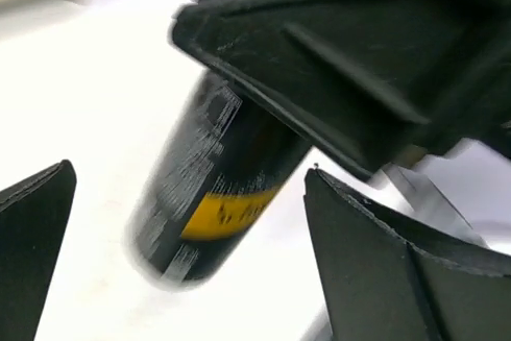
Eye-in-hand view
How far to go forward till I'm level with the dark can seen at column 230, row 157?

0.7 cm.

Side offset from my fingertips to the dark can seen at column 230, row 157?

Right: 1.6 cm.

